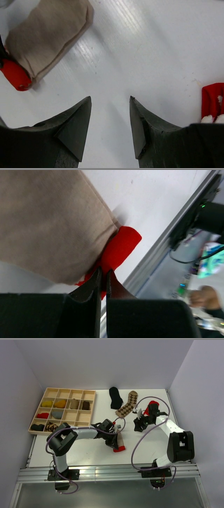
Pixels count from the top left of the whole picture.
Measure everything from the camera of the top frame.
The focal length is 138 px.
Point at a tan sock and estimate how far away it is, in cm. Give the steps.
Pixel: (49, 35)
Endpoints: (30, 11), (68, 49)
Size in the image = sqrt((68 - 30)^2 + (49 - 11)^2) = 54 px
True size ≈ 8.4 cm
Depth = focal length * true size / size in the image = 138 * 8.4 / 54 = 21.5 cm
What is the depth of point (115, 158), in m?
0.24
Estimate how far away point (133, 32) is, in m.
0.20
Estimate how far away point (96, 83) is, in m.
0.22
